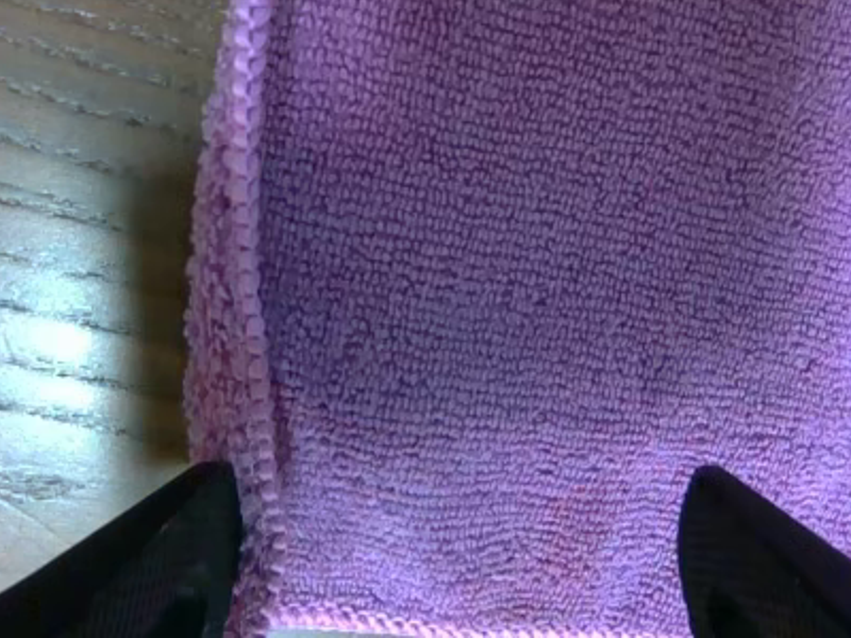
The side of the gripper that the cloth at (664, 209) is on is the right.
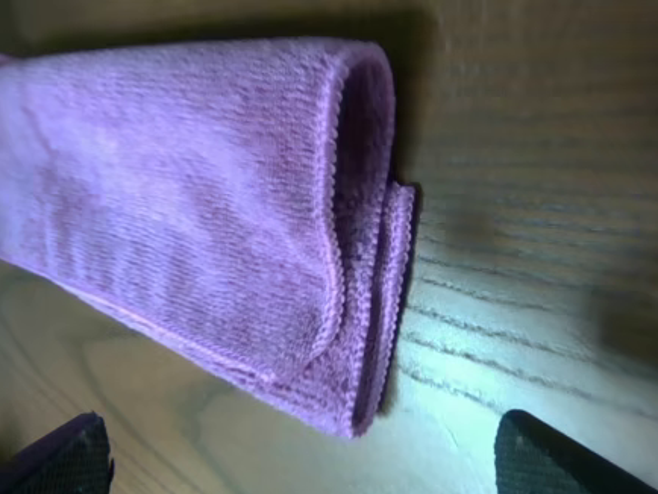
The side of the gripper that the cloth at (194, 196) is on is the left.
